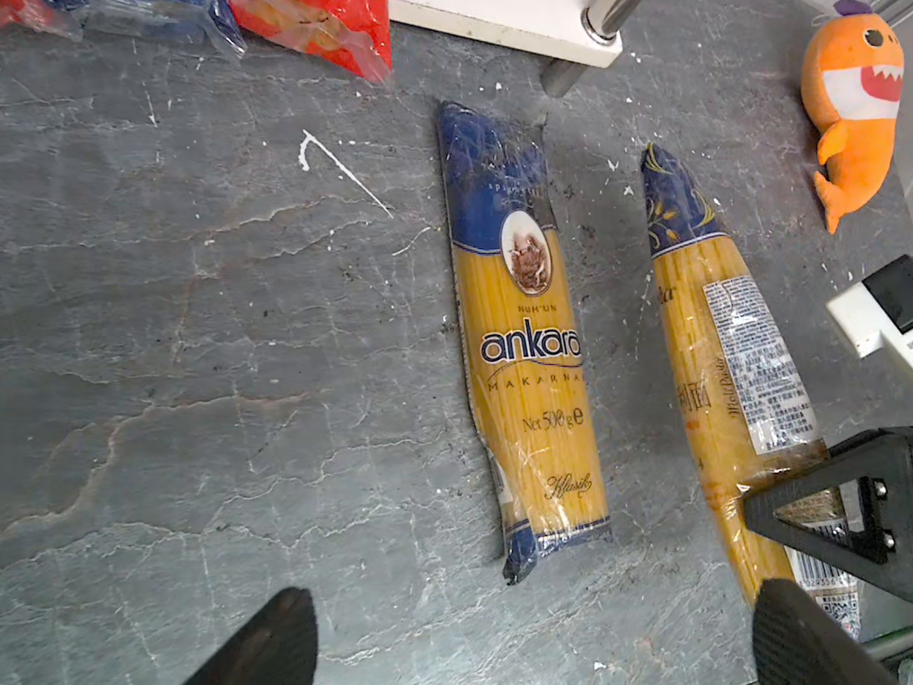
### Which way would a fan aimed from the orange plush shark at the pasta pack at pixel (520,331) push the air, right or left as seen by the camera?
left

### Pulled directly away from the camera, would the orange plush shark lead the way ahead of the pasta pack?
yes

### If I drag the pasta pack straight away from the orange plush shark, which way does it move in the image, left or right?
left

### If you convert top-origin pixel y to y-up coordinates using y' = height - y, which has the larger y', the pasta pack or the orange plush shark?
the orange plush shark

